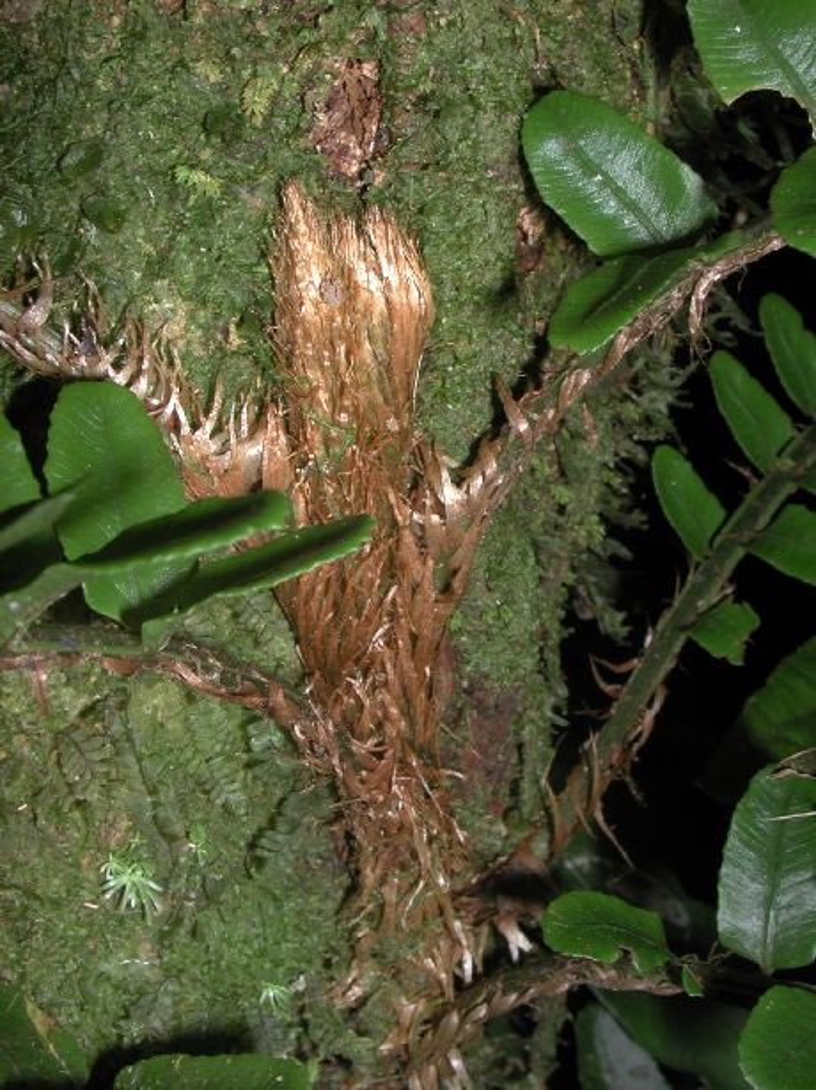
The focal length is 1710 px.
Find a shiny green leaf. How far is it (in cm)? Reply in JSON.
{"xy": [112, 485], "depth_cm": 32.7}
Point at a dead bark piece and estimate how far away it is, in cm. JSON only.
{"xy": [350, 119], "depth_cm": 38.8}
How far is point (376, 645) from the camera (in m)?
0.387
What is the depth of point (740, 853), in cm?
38.8
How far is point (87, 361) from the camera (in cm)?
36.6
